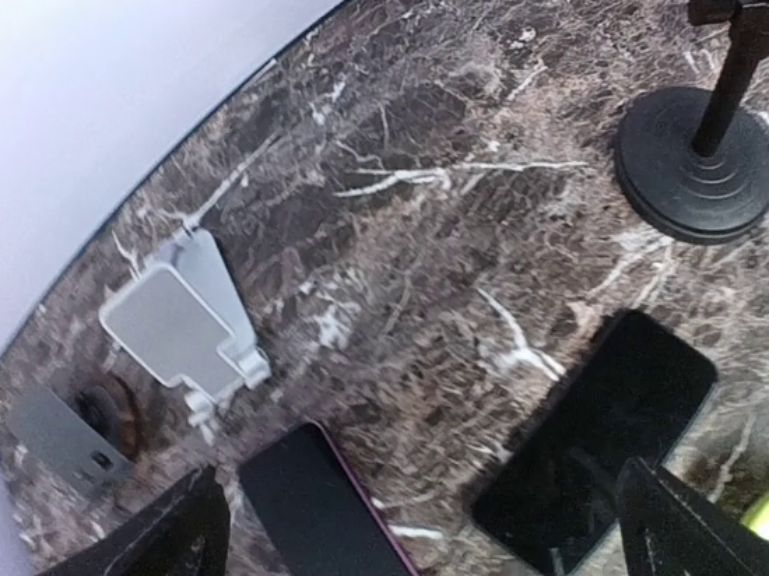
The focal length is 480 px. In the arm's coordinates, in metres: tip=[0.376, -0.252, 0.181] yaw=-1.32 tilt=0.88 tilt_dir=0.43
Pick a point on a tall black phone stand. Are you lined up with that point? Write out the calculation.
Tall black phone stand: at (694, 155)
Where the gripper would land, going straight down: (491, 469)
Offset right in the picture ~ 0.141 m
Offset up in the picture ~ 0.162 m
Picture right, in the arm's axes = (cos(yaw), sin(yaw)) = (cos(-1.32), sin(-1.32)) = (0.248, -0.969)
Picture up, in the arm's axes = (-sin(yaw), cos(yaw)) = (0.969, 0.248)
Move = offset right * picture right + offset up * picture up = 0.141 * (0.248, -0.969) + 0.162 * (0.969, 0.248) = (0.192, -0.096) m
New position = tip + move = (0.376, -0.252) + (0.192, -0.096) = (0.568, -0.348) m
Length of the move = sqrt(0.192**2 + (-0.096)**2) = 0.215 m
Lined up (within 0.02 m)? 0.215 >= 0.02, so no
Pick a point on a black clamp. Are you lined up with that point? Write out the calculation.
Black clamp: at (755, 20)
Where the gripper would land, going straight down: (491, 469)
Offset right in the picture ~ 0.133 m
Offset up in the picture ~ 0.145 m
Picture right, in the arm's axes = (cos(yaw), sin(yaw)) = (cos(-1.32), sin(-1.32)) = (0.248, -0.969)
Picture up, in the arm's axes = (-sin(yaw), cos(yaw)) = (0.969, 0.248)
Move = offset right * picture right + offset up * picture up = 0.133 * (0.248, -0.969) + 0.145 * (0.969, 0.248) = (0.173, -0.093) m
New position = tip + move = (0.376, -0.252) + (0.173, -0.093) = (0.549, -0.345) m
Length of the move = sqrt(0.173**2 + (-0.093)**2) = 0.196 m
Lined up (within 0.02 m)? 0.196 >= 0.02, so no
